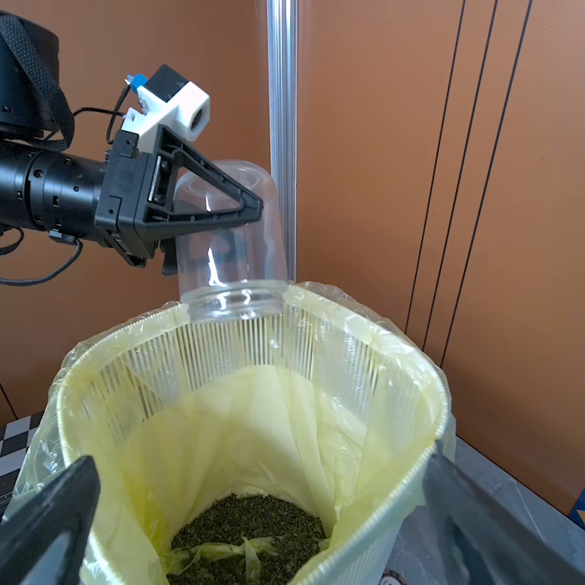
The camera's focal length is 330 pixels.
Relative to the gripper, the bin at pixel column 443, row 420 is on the right.
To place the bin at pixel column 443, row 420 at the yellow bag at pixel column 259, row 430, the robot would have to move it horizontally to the left in the image.
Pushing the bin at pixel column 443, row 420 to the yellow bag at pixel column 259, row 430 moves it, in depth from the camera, farther
